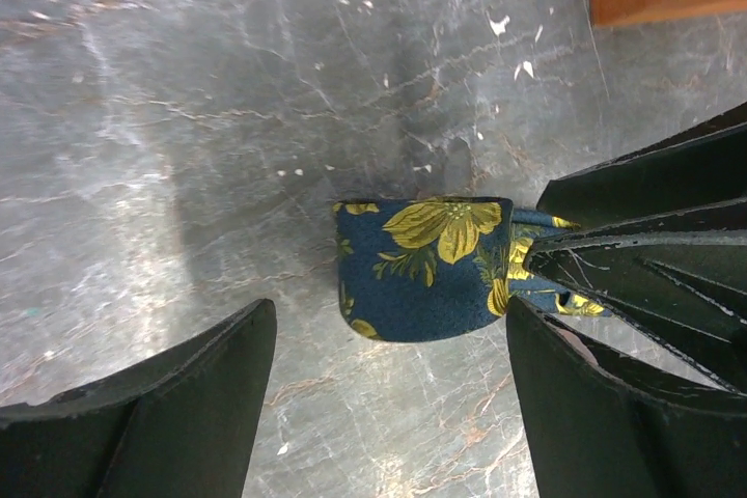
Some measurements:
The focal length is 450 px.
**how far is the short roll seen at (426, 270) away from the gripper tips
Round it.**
around 2 cm

